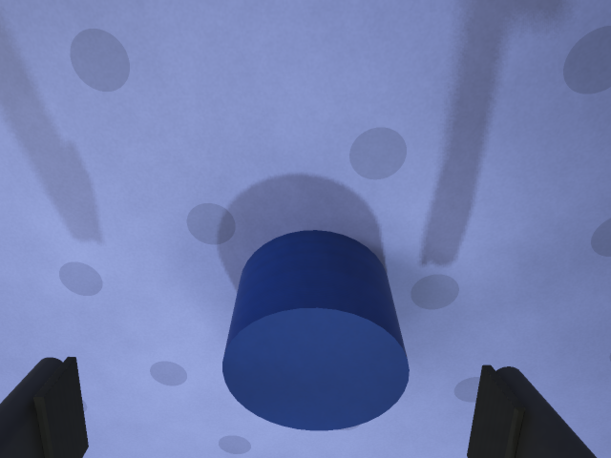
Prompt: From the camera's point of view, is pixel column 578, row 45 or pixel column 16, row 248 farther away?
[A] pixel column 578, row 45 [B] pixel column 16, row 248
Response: B

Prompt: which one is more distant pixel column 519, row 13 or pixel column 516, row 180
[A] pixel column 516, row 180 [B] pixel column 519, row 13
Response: A

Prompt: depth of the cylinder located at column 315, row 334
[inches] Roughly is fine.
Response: 4 inches

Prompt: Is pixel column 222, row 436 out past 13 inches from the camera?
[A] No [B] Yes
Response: A

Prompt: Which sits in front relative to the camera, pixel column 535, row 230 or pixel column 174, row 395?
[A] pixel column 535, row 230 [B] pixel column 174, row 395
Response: A

